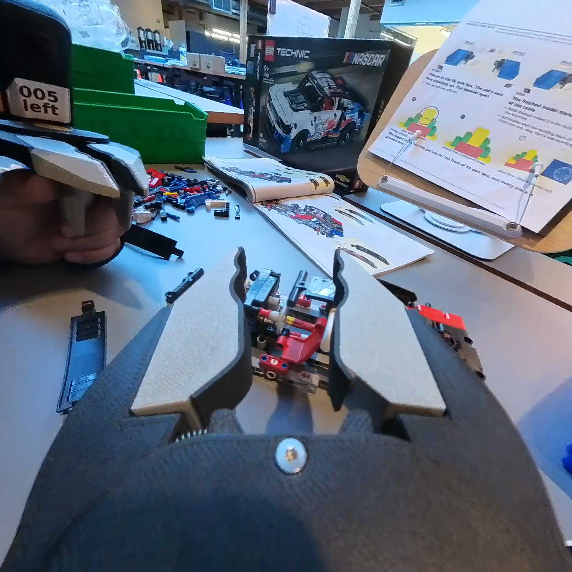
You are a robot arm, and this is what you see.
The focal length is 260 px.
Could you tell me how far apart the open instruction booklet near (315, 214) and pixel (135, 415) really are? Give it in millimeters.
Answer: 425 mm
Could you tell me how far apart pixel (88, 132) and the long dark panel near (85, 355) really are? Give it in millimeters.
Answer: 200 mm
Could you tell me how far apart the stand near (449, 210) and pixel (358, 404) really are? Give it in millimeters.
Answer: 408 mm
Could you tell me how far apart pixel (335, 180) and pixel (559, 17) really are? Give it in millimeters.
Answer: 389 mm
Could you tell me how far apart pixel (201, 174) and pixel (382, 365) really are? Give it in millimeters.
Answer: 576 mm
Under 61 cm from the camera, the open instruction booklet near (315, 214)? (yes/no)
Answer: Yes
